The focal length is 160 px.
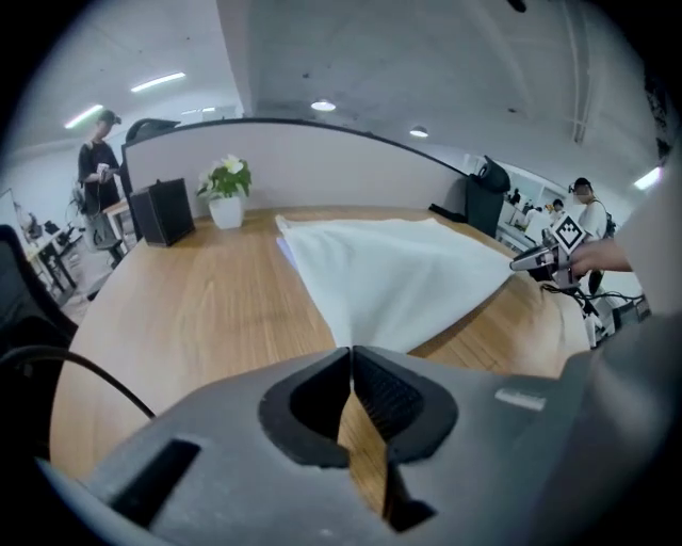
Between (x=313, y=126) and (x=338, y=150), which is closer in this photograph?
(x=313, y=126)

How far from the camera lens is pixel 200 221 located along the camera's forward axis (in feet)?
1.026

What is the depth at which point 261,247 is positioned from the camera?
0.831ft

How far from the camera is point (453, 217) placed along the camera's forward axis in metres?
0.667

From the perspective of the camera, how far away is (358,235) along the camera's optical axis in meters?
0.298

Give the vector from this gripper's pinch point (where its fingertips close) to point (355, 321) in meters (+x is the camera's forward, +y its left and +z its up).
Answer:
(0.043, 0.000, 0.002)

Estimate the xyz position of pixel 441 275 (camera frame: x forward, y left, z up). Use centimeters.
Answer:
(24.4, -15.6, -1.0)

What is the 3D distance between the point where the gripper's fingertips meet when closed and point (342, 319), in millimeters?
46

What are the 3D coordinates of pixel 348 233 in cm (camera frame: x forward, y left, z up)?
(29.8, -0.3, 6.9)

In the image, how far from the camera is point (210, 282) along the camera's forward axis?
17.2 cm

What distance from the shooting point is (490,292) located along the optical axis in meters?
0.226

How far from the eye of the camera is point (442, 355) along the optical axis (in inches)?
5.27

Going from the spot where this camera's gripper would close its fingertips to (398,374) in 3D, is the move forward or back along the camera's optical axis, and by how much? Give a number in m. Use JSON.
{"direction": "back", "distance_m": 0.043}

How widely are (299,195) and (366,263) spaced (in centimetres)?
35.2

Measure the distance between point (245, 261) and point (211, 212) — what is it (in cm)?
16.4

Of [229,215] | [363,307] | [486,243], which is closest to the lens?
[363,307]

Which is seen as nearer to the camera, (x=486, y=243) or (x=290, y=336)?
(x=290, y=336)

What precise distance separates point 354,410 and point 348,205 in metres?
0.559

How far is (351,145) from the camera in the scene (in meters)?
0.420

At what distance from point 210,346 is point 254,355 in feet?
0.149

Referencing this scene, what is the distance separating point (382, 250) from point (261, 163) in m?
0.381

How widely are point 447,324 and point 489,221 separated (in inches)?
43.29

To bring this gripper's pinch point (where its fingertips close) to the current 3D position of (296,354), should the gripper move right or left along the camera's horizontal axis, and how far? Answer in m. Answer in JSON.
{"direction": "left", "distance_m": 0.052}

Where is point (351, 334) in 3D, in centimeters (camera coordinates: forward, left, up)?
(14.1, -0.3, -6.0)

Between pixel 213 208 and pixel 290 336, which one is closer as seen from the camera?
pixel 290 336

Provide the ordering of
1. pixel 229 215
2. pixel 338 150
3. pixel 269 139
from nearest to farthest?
pixel 229 215, pixel 269 139, pixel 338 150

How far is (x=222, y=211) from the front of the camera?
26.1 centimetres
